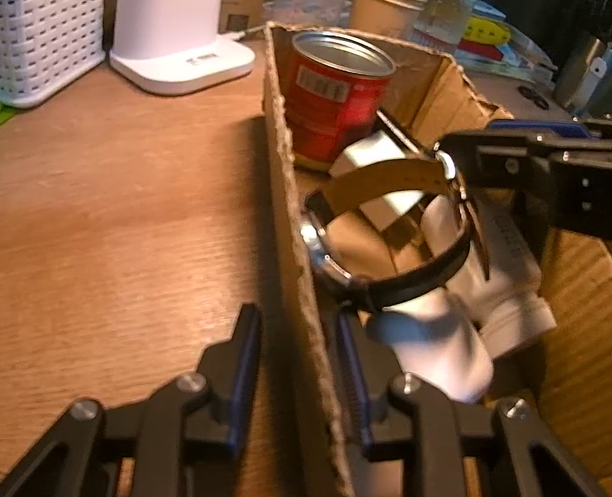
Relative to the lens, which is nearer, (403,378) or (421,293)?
(403,378)

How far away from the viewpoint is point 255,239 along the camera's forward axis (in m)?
0.163

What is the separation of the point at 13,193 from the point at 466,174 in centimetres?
21.4

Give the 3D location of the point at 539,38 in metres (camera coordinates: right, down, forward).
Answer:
(0.611, -0.526, 0.658)

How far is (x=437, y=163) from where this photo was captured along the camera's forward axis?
123 millimetres

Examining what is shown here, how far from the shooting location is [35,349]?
103 mm

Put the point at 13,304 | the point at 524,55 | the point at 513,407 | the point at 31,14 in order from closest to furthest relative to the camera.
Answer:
the point at 513,407
the point at 13,304
the point at 31,14
the point at 524,55

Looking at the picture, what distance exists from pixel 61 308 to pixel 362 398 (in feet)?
0.381

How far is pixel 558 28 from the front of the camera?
27.12 inches

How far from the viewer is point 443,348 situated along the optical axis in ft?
0.378

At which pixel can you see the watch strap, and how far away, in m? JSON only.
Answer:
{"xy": [391, 177], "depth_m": 0.135}

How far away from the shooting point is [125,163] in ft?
0.559

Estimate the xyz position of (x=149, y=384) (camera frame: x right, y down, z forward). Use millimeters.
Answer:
(-55, 49, 111)

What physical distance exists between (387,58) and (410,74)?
0.176ft

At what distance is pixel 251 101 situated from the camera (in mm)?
232

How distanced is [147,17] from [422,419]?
274 millimetres

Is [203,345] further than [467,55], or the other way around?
[467,55]

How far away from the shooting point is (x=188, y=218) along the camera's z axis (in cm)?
16.0
